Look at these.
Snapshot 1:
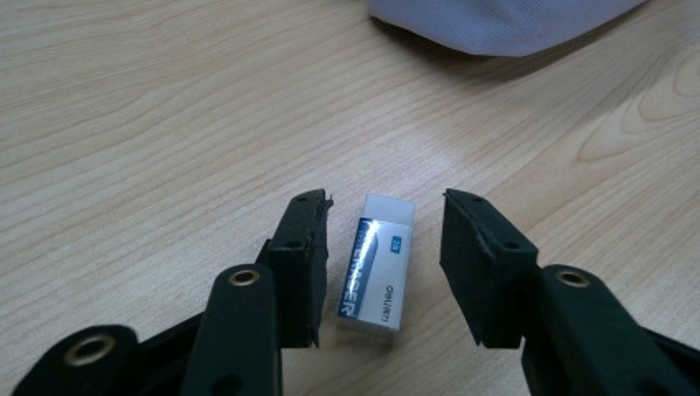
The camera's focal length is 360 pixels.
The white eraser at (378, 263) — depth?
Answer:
roughly 108 millimeters
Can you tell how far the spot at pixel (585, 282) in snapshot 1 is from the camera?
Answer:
roughly 65 millimeters
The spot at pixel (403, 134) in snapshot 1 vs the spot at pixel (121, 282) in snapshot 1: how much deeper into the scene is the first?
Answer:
roughly 37 millimeters
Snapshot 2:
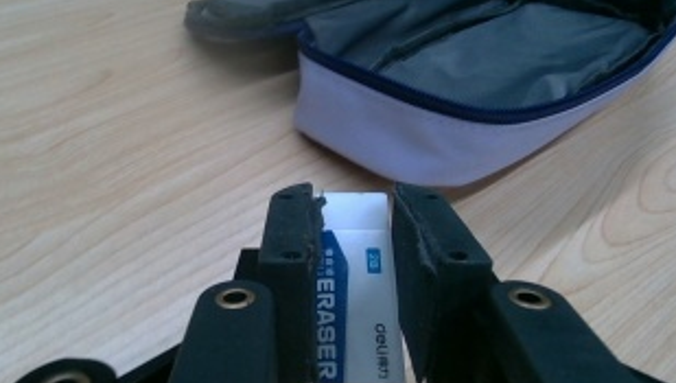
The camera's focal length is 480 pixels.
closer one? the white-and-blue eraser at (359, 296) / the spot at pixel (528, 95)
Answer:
the white-and-blue eraser at (359, 296)
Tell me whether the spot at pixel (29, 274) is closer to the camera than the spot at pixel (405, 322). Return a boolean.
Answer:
false
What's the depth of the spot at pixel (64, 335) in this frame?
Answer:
roughly 149 millimeters
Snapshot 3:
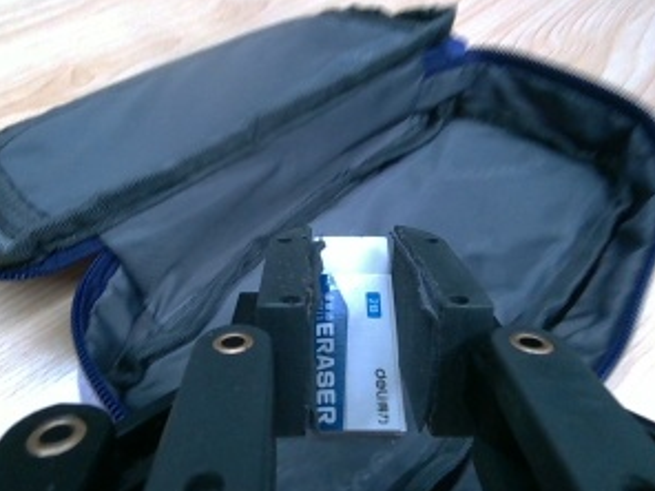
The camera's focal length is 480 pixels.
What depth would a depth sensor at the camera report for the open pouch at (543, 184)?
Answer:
roughly 207 millimeters
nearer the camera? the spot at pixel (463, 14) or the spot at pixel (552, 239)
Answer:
the spot at pixel (552, 239)
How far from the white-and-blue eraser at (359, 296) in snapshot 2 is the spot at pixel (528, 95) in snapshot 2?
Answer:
roughly 171 millimeters
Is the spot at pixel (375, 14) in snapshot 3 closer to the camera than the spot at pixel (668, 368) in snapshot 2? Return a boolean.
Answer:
false
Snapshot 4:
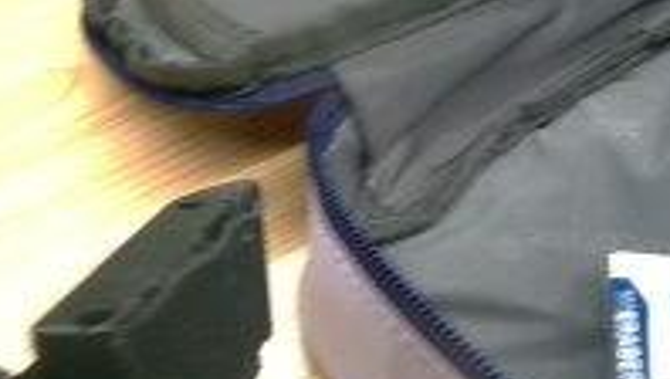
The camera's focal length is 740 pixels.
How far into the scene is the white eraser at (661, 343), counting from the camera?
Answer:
roughly 128 millimeters
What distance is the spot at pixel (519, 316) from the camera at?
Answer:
roughly 158 millimeters
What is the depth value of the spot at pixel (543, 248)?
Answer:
roughly 169 millimeters
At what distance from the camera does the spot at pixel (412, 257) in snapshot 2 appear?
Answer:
roughly 88 millimeters
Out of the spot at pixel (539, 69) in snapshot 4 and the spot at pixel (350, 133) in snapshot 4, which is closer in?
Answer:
the spot at pixel (350, 133) in snapshot 4
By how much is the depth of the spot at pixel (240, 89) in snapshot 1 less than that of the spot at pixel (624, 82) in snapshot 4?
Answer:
39 millimeters
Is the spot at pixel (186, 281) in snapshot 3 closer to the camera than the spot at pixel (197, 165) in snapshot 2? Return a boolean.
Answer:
true
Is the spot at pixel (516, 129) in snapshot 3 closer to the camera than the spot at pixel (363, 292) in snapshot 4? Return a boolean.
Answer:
false
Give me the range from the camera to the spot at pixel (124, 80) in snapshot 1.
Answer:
roughly 162 millimeters
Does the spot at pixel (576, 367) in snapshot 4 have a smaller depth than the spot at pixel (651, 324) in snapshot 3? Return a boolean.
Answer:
true
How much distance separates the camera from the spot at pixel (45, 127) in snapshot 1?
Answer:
roughly 145 millimeters
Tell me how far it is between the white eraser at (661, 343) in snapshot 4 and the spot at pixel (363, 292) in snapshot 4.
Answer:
roughly 56 millimeters
